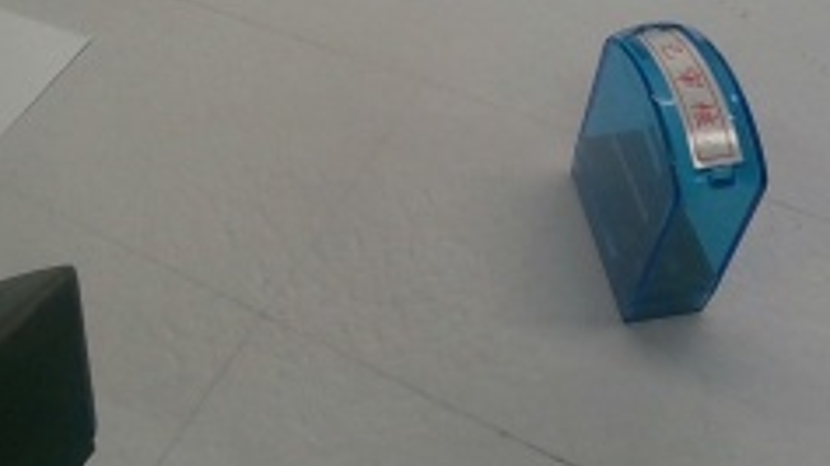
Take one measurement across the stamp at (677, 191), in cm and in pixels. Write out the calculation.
True size ≈ 6.6 cm
Edges: (624, 30), (712, 296)
Size in pixels = √((712 − 624)² + (296 − 30)²) = 280 px
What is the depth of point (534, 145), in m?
0.22
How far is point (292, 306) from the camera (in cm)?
20.1
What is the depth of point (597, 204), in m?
0.20
